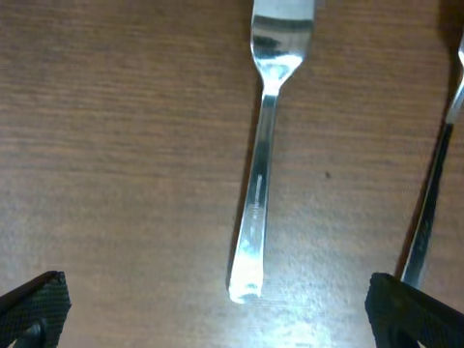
Question: On screen, is the fork at <449, 126> positioned down or up compared with the shiny utensil handle at <260, 184>?
Answer: up

Question: Seen in this image, does the shiny utensil handle at <260, 184> lie right or left of the gripper?
Answer: right

Question: left or right: which way does the shiny utensil handle at <260, 184> go to reach the fork at <449, 126>?
Answer: right

